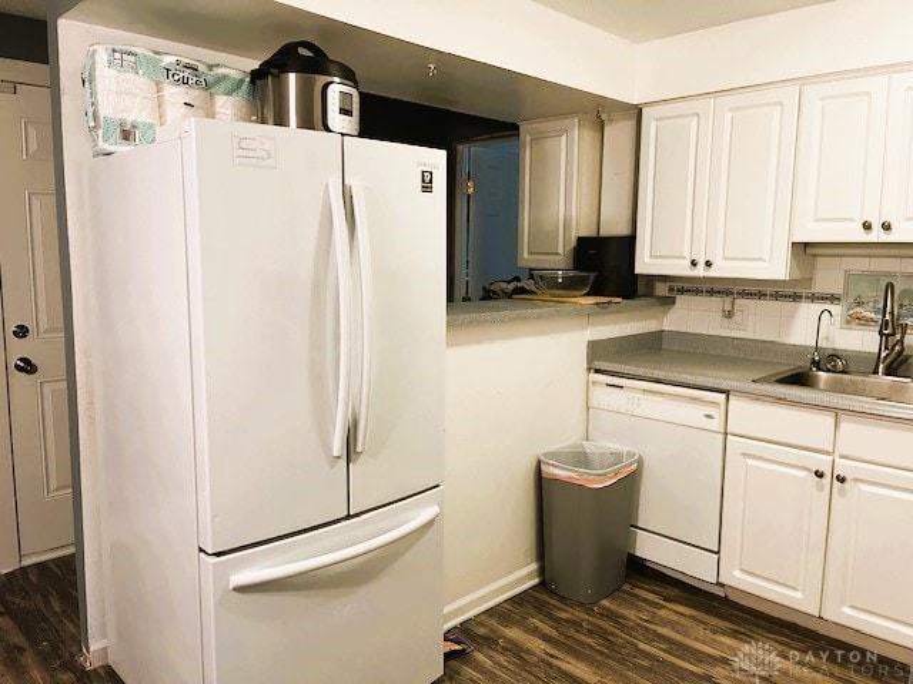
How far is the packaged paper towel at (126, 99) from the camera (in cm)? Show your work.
Edge pixels: (112, 44), (112, 153)
Real size ≈ 30.9 cm
Size in the image = 153 - 44 = 109 px
Focal length ≈ 710 px
Distance = focal length · real size / size in the image = 710 · 30.9 / 109 = 201.3 cm
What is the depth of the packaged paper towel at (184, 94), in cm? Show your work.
Edge pixels: (168, 54), (168, 125)
Real size ≈ 21.2 cm
Size in the image = 125 - 54 = 71 px
Distance = focal length · real size / size in the image = 710 · 21.2 / 71 = 212.0 cm
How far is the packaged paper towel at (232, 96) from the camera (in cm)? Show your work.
Edge pixels: (233, 68), (233, 121)
Real size ≈ 16.8 cm
Size in the image = 121 - 68 = 53 px
Distance = focal length · real size / size in the image = 710 · 16.8 / 53 = 225.1 cm
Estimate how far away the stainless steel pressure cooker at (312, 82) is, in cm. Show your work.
Edge pixels: (252, 88), (359, 88)
Real size ≈ 29.0 cm
Size in the image = 359 - 252 = 107 px
Distance = focal length · real size / size in the image = 710 · 29.0 / 107 = 192.4 cm
